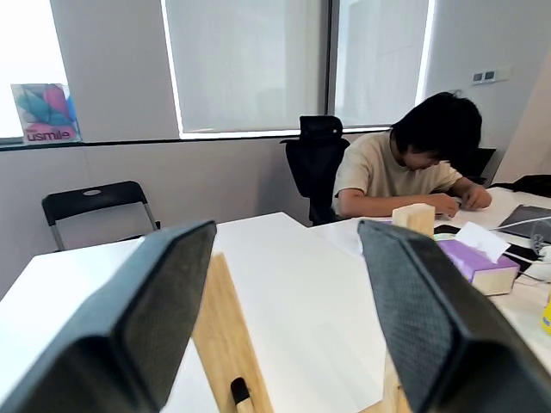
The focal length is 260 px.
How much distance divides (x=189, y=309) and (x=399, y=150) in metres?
0.913

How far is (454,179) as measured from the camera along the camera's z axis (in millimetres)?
930

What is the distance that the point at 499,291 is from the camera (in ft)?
1.464

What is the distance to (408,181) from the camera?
902mm

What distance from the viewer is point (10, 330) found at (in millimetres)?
400

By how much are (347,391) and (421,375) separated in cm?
29.1

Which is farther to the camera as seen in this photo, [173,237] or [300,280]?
[300,280]

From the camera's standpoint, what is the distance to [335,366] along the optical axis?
33.0 cm

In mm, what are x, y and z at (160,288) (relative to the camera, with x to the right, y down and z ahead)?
(-29, 17, 63)

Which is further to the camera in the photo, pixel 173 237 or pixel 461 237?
pixel 461 237

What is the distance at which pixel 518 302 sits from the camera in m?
0.426

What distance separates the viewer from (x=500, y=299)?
0.436 metres

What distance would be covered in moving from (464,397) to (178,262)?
72mm

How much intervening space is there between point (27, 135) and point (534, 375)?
5.610 ft

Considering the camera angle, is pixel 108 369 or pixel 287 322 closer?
pixel 108 369

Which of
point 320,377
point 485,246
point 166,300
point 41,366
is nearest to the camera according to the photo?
point 41,366

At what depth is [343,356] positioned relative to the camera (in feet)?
1.126

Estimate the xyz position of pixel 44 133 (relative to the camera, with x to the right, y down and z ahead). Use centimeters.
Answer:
(-109.5, -40.1, 121.1)

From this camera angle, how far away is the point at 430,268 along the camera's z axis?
6.2cm

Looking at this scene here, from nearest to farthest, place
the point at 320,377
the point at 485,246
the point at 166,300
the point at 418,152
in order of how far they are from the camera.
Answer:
the point at 166,300 < the point at 320,377 < the point at 485,246 < the point at 418,152

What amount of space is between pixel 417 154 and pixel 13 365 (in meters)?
1.000

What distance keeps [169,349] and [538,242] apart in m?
0.806

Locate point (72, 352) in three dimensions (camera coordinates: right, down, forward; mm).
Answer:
(-37, 24, 47)
